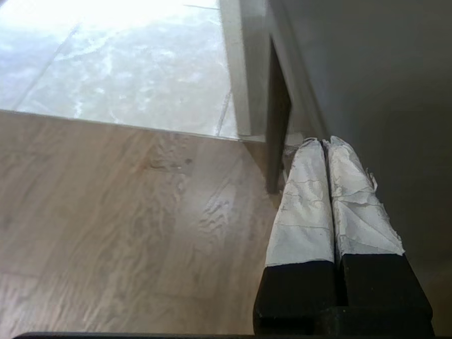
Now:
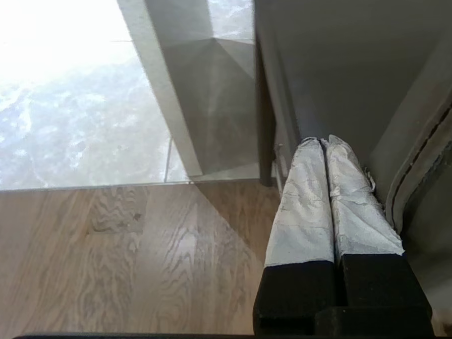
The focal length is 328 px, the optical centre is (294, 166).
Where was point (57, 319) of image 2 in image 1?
[111, 233]
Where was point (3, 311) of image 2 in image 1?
[71, 217]
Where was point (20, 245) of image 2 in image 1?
[90, 167]
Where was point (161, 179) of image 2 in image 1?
[213, 133]
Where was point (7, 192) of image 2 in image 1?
[85, 122]
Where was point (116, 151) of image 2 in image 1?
[179, 102]
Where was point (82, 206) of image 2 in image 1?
[143, 144]
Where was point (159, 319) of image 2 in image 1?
[194, 251]
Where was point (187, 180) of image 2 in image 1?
[236, 138]
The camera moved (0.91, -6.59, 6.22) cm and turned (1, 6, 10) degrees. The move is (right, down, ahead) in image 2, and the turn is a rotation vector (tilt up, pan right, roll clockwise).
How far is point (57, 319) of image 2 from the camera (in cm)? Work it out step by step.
In image 1: (111, 233)
Lens distortion: too large to triangulate
Depth by eye ≈ 69.3 cm
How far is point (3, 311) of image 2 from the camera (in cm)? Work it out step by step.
In image 1: (71, 217)
Lens distortion: too large to triangulate
Depth by eye ≈ 69.5 cm
